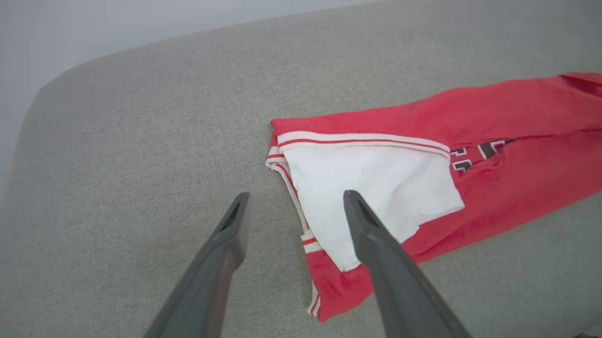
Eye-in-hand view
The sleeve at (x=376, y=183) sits 218 mm from the camera.
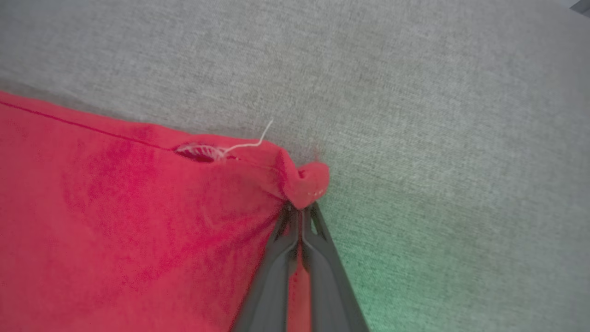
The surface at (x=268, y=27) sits 129 mm from the camera.
